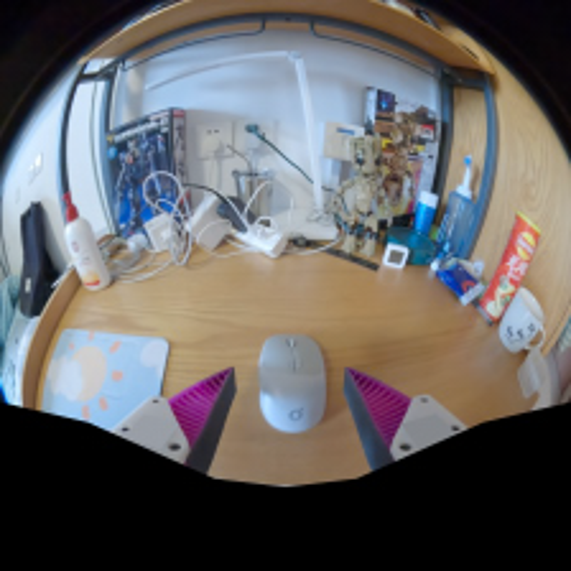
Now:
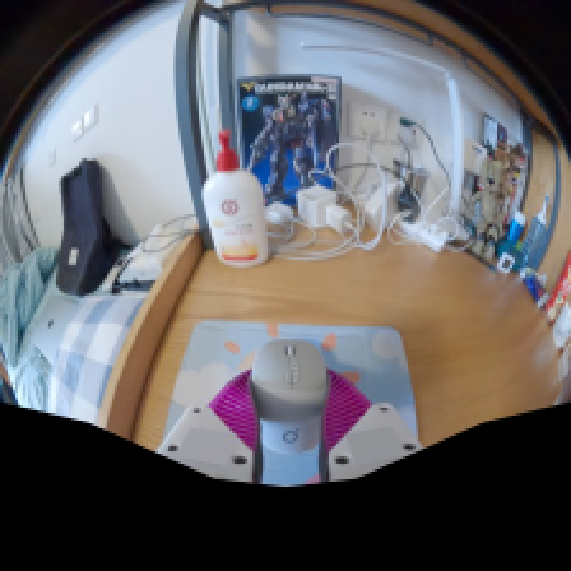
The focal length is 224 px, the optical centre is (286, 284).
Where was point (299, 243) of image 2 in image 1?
[137, 267]
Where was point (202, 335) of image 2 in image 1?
[63, 338]
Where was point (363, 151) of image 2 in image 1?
[212, 170]
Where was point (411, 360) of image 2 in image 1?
[171, 371]
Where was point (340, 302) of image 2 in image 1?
[137, 315]
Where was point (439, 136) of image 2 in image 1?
[298, 130]
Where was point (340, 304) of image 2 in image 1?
[136, 317]
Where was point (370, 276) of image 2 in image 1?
[175, 291]
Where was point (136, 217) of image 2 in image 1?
[65, 252]
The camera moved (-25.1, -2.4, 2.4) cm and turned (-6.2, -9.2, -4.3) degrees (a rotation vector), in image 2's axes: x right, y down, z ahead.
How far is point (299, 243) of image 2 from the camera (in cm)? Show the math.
Match in image 1: (137, 267)
Lens distortion: too large to triangulate
Depth ~ 38.2 cm
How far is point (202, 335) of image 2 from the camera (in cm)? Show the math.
Match in image 1: (63, 338)
Lens distortion: too large to triangulate
Depth ~ 26.0 cm
